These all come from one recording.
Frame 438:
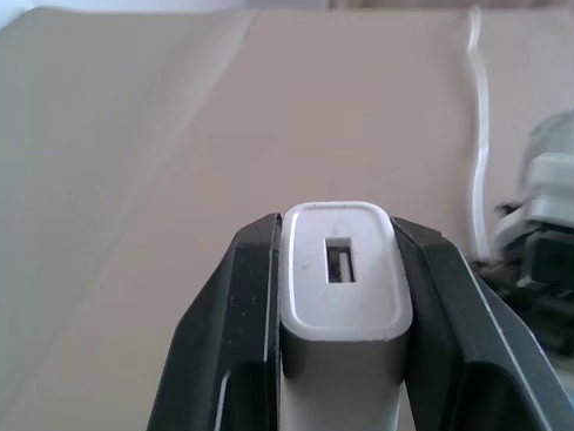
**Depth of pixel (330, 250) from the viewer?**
8.8 centimeters

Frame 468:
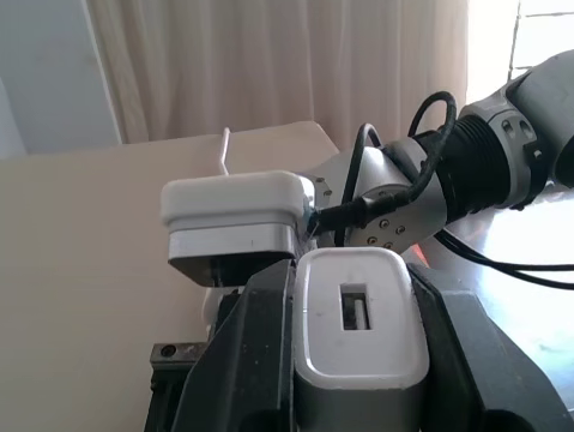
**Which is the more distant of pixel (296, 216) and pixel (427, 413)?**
pixel (296, 216)

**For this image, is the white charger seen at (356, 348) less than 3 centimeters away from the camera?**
no

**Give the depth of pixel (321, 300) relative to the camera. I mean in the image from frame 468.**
8.6 centimeters

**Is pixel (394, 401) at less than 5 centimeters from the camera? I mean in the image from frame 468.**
no

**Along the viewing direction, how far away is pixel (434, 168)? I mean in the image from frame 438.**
39.6 centimeters

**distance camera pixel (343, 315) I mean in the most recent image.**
8.4 centimeters

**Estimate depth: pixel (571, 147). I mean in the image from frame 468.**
22.7 centimeters

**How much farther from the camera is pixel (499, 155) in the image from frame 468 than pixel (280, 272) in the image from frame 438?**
16.1 centimeters

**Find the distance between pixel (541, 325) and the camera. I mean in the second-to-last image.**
21.7 centimeters

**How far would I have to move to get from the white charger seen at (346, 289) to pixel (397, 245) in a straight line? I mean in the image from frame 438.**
1.5 centimeters

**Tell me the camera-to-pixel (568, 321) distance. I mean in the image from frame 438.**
21.3 centimeters

